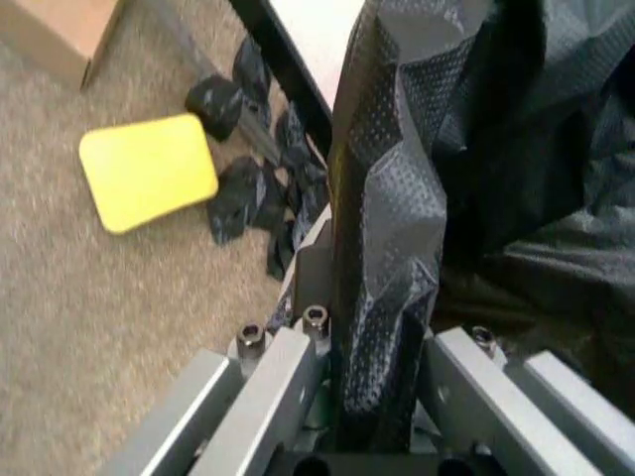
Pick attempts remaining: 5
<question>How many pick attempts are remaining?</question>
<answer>5 pick attempts</answer>
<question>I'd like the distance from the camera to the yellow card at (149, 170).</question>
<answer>30.3 cm</answer>
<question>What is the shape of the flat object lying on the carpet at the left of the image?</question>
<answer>It is a rectangle with rounded corners.</answer>
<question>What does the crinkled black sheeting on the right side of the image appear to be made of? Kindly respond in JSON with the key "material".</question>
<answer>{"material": "thin plastic or a plastic-like fabric"}</answer>
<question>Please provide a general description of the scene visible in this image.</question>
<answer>The view looks down past metallic gripper fingers toward a carpeted floor. Crinkled, textured black sheeting fills much of the right side and extends between the fingers. A flat yellow object lies on the left, with part of a brown box in the upper left corner.</answer>
